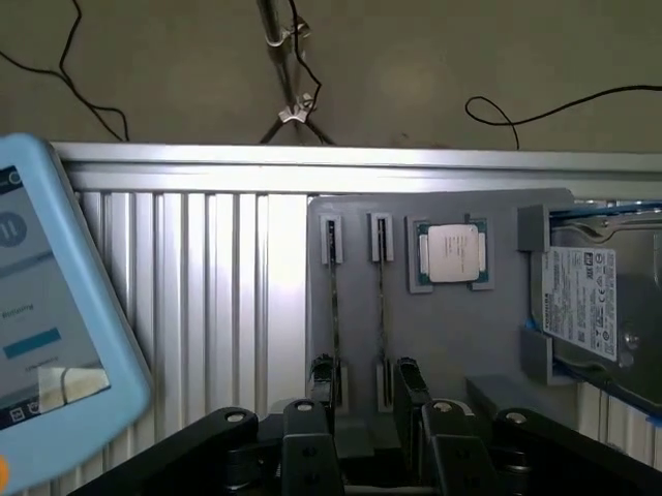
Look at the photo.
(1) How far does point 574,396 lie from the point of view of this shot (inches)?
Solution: about 12.6in
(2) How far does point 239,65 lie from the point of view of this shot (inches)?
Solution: about 45.4in
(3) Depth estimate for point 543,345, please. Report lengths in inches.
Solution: about 11.1in
